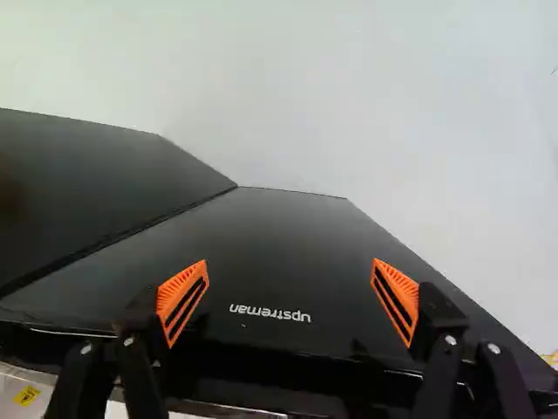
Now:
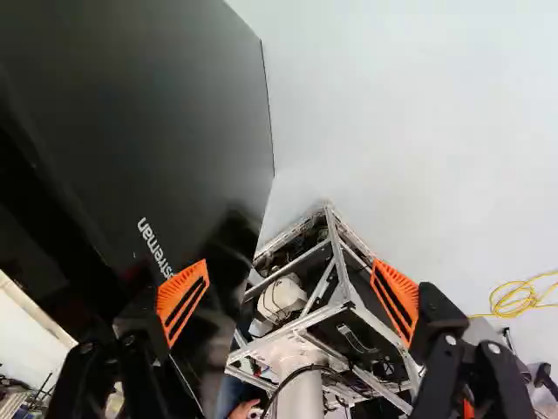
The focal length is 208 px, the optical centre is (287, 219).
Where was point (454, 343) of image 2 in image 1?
on the gripper
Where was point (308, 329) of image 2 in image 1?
out of view
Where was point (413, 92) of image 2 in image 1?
[369, 207]
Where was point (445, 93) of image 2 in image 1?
[395, 204]
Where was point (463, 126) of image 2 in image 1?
[420, 224]
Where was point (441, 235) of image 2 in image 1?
hidden
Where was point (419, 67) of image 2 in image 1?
[368, 190]
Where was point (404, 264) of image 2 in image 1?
hidden
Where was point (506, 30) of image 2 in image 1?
[431, 154]
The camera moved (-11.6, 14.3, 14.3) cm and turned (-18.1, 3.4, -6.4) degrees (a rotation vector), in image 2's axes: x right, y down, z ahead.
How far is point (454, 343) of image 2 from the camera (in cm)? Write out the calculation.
In image 1: it moves with the camera, so can't triangulate
Depth ≈ 10.1 cm
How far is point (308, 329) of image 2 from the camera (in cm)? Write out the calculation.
In image 1: out of view, so can't triangulate
Depth ≈ 60.7 cm
